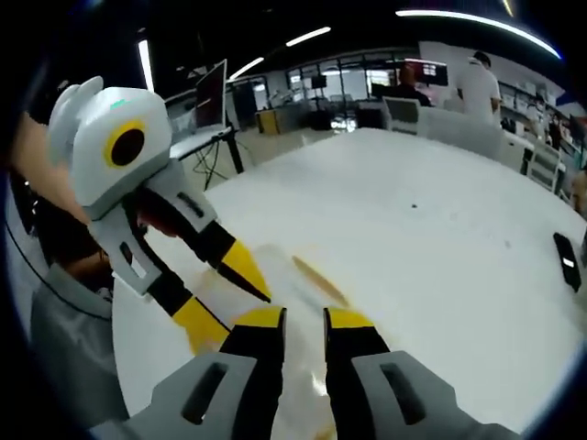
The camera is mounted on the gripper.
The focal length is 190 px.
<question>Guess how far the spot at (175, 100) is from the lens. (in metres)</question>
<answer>3.509 metres</answer>
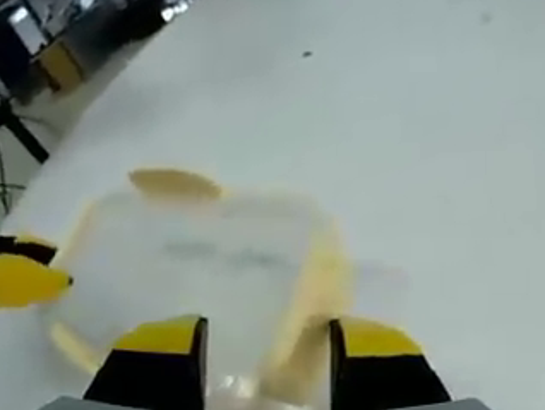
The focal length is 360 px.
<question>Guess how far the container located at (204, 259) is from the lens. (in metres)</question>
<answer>0.259 metres</answer>
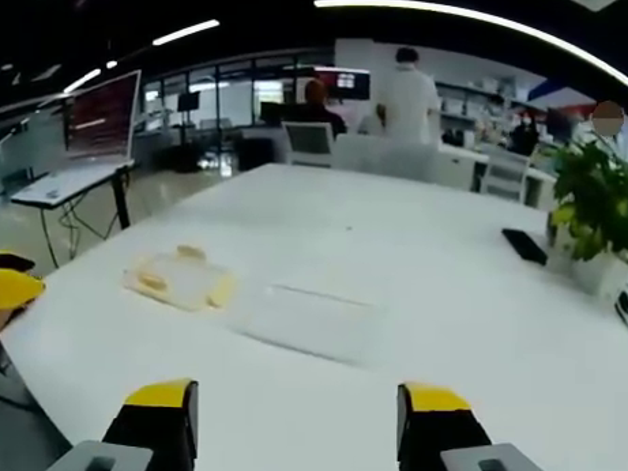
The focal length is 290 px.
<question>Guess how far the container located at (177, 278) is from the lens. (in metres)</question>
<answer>0.416 metres</answer>
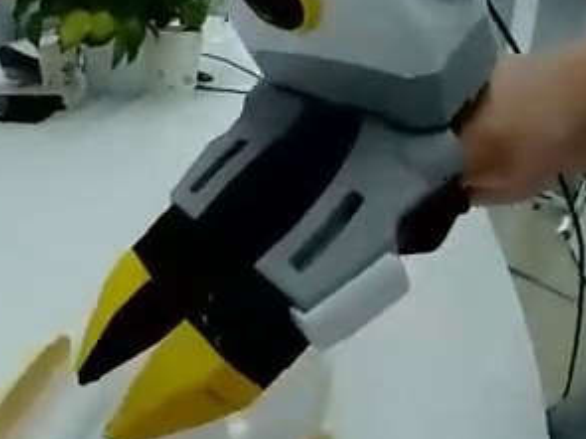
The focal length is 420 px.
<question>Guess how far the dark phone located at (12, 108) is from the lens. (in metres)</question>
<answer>0.510 metres</answer>
